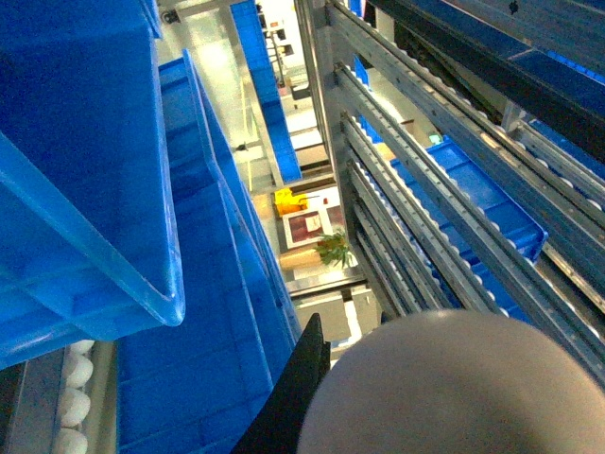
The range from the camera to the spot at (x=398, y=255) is 99.2 centimetres.
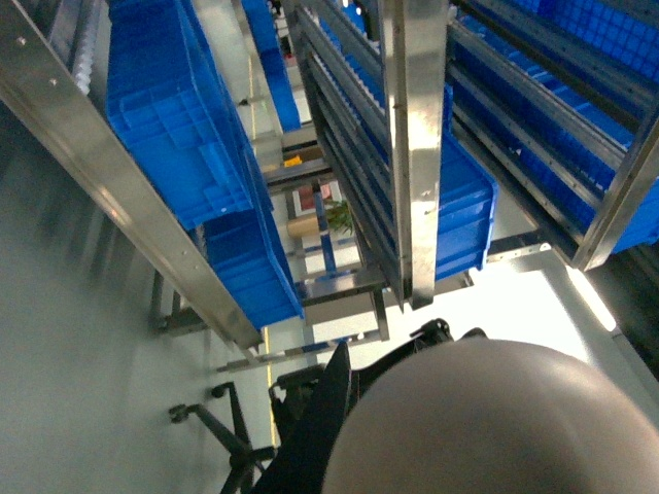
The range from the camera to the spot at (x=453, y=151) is 106.8 centimetres.
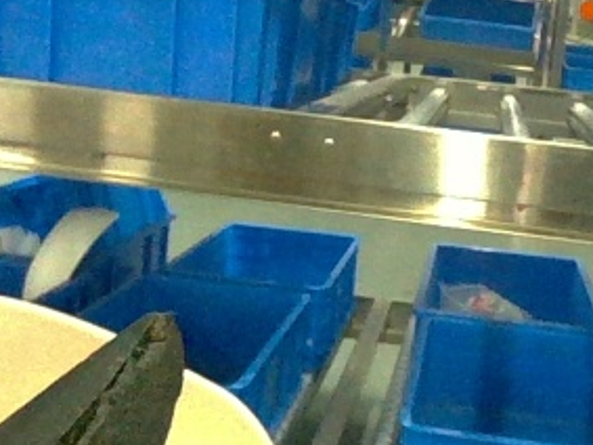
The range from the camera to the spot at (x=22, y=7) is 93.7 centimetres.
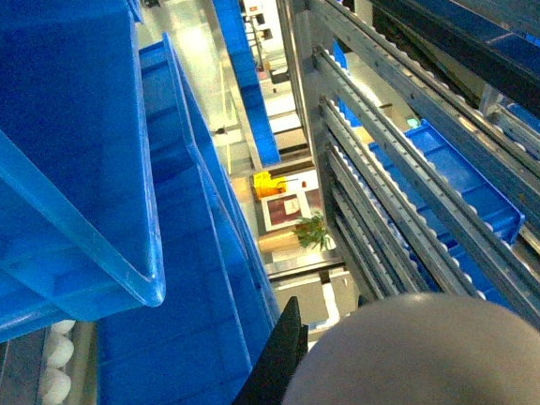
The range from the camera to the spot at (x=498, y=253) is 45.0 centimetres.
